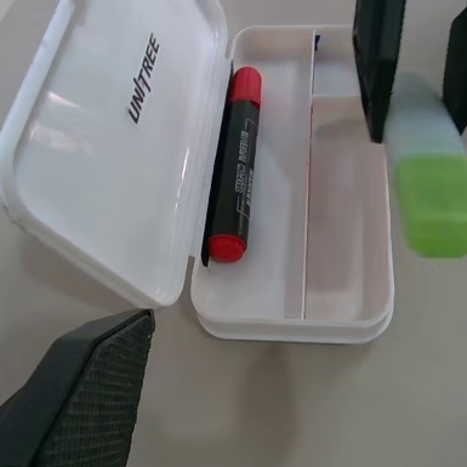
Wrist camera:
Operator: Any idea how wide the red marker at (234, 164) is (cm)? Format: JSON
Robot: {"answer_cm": 1.5}
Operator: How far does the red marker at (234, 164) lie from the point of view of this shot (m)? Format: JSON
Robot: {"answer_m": 0.237}
